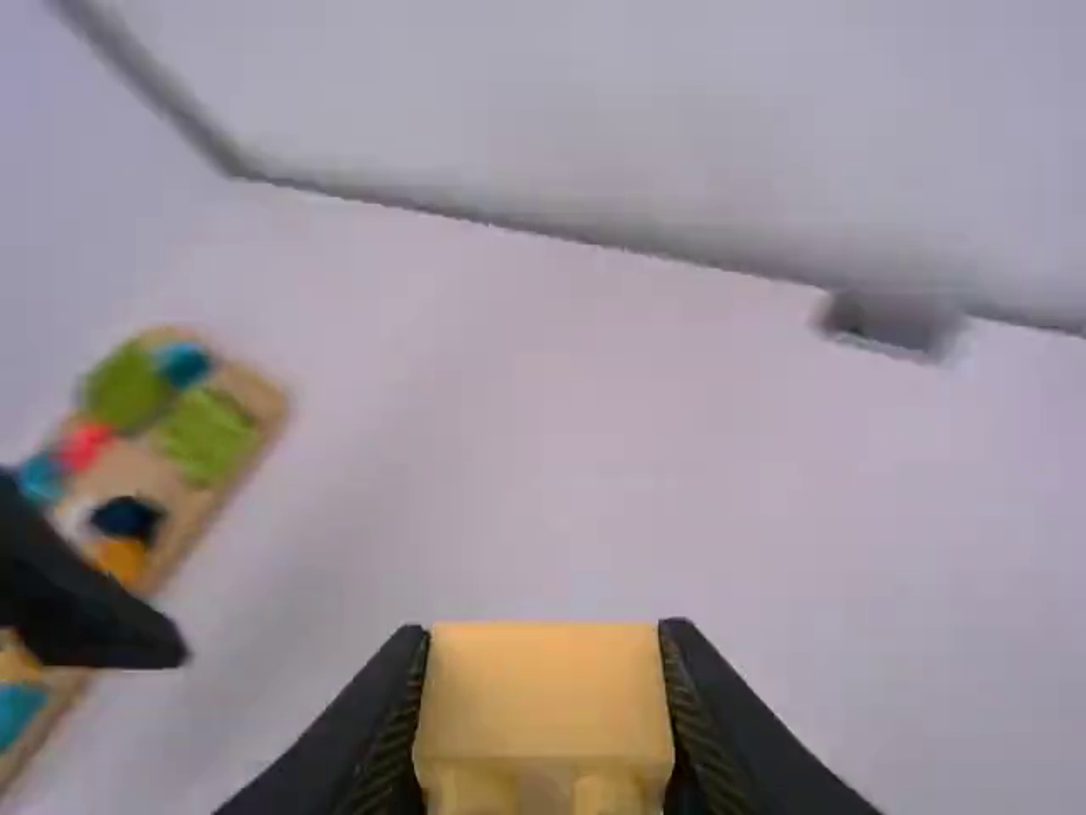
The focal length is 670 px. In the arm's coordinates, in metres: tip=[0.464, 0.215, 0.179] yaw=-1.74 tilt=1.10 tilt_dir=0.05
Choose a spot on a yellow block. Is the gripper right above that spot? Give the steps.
Yellow block: at (543, 696)
Spot straight below the gripper: (549, 659)
Offset right in the picture ~ 0.002 m
Offset up in the picture ~ -0.007 m
Picture right, in the arm's axes = (cos(yaw), sin(yaw)) = (cos(-1.74), sin(-1.74)) = (-0.168, -0.986)
Picture up, in the arm's axes = (-sin(yaw), cos(yaw)) = (0.986, -0.168)
Move = offset right * picture right + offset up * picture up = 0.002 * (-0.168, -0.986) + (-0.007) * (0.986, -0.168) = (-0.007, -0.001) m
Goal = tip + move = (0.464, 0.215) + (-0.007, -0.001) = (0.457, 0.214) m
Distance to move = sqrt((-0.007)**2 + (-0.001)**2) = 0.007 m
Lined up (within 0.02 m)? 0.007 < 0.02, so yes
